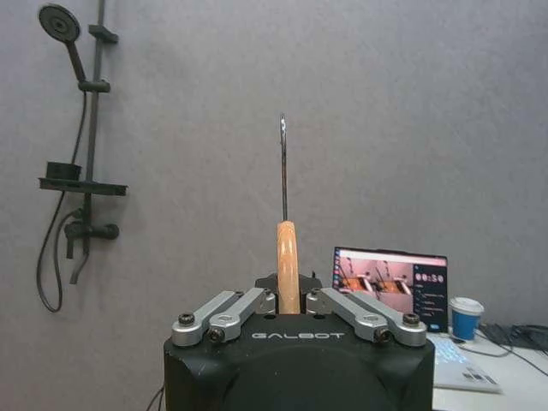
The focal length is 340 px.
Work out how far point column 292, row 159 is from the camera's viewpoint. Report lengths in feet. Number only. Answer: 3.8
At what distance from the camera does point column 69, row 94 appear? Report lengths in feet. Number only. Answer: 4.1
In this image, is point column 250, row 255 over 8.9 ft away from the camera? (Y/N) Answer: N.
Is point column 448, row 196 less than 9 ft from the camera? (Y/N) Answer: Y.
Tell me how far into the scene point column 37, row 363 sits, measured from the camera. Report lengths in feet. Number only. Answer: 4.3
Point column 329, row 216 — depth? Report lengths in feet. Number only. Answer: 3.9
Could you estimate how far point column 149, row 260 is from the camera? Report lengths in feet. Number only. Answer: 4.1
